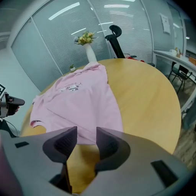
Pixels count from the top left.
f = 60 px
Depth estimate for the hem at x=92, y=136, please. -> 11.2 cm
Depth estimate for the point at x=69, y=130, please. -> 8.1 cm
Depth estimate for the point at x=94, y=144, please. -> 9.2 cm
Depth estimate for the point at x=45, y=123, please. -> 13.3 cm
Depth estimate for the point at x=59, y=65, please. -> 94.6 cm
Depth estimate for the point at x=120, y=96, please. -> 15.6 cm
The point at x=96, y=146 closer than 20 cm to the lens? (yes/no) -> yes
